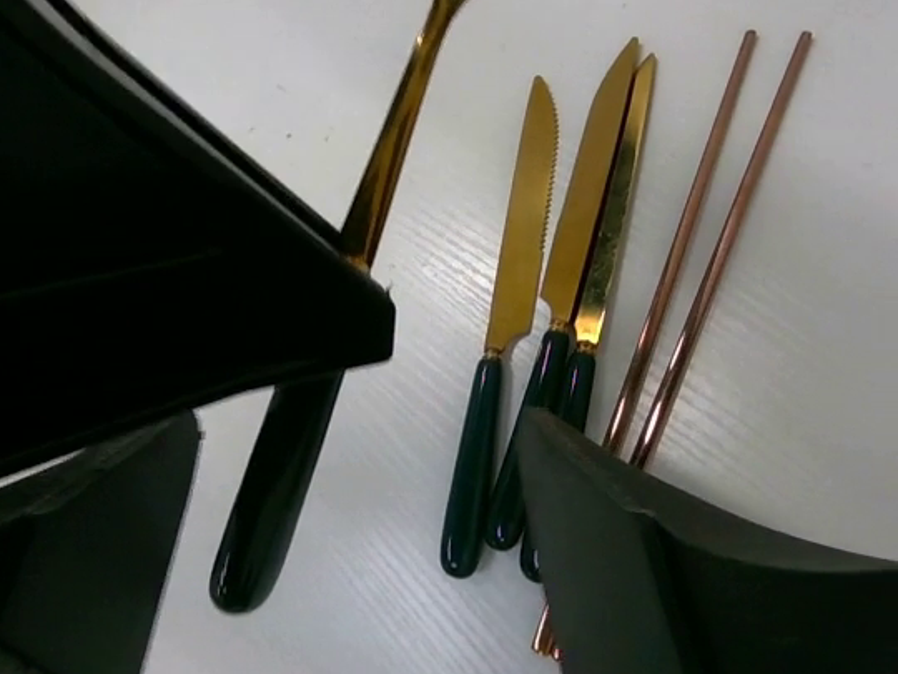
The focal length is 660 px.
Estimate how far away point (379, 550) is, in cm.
26.4
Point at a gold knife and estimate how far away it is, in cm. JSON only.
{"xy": [519, 267], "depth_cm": 25.3}
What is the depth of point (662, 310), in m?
0.226
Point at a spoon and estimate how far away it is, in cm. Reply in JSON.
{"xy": [260, 526], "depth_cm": 13.5}
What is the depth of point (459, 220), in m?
0.272
